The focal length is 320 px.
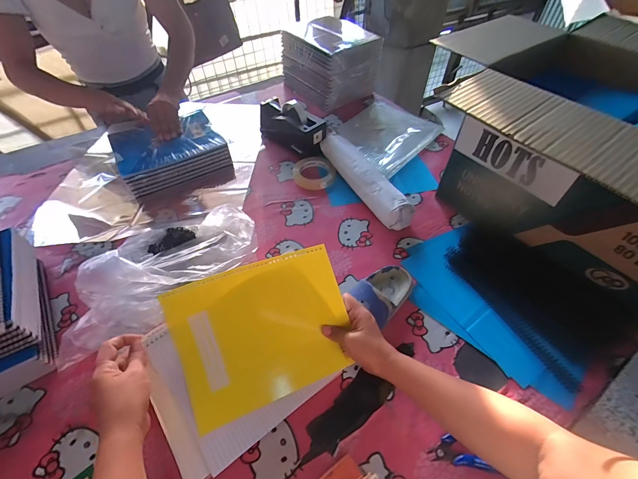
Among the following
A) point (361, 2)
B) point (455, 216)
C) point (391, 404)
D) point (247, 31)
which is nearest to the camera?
point (391, 404)

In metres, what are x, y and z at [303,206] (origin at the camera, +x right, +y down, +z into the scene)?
(-0.038, -0.078, 0.750)

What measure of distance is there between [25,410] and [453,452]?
62.3 cm

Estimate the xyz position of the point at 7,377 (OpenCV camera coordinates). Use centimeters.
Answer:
(-48.2, 21.3, 48.9)

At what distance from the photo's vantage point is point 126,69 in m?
0.980

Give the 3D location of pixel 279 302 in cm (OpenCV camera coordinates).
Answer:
(-6.0, 9.4, 47.4)

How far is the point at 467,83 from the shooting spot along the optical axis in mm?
490

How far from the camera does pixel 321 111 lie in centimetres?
107.3

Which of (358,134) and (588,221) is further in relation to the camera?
(358,134)

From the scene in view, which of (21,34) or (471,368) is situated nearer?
(471,368)

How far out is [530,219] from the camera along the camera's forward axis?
0.592 m

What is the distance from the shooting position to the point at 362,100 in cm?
112.2

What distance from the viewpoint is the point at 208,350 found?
0.452 m

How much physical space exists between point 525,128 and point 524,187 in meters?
0.183

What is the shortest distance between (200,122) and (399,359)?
79.3 centimetres

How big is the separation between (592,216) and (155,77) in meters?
1.242

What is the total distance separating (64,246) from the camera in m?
0.668

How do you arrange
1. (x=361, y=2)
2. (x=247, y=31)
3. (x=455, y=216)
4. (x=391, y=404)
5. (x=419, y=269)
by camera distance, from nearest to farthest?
1. (x=391, y=404)
2. (x=419, y=269)
3. (x=455, y=216)
4. (x=247, y=31)
5. (x=361, y=2)

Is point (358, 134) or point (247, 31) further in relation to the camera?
point (247, 31)

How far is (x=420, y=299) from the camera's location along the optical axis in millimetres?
588

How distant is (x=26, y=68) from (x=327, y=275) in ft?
3.320

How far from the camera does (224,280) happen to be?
0.457 metres

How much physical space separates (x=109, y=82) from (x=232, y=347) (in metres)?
0.992
